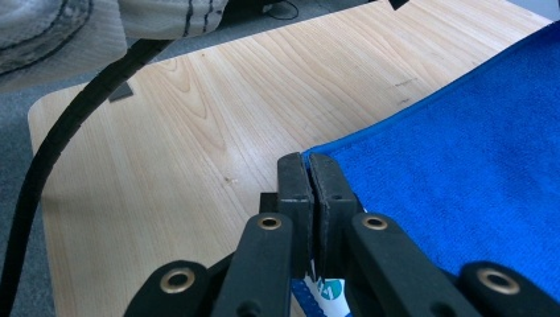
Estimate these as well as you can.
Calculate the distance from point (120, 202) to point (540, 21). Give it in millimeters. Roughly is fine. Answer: 535 millimeters
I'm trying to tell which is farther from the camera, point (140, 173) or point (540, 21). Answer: Point (540, 21)
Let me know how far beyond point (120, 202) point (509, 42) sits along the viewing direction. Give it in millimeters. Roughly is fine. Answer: 148 millimeters
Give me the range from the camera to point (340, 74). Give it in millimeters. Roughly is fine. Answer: 292 millimeters
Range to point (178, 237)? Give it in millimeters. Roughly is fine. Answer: 183 millimeters
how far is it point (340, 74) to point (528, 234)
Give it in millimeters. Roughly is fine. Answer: 199 millimeters
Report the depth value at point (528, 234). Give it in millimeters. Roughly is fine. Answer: 186 millimeters
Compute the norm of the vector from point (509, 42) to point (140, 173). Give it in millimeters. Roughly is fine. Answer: 429 millimeters
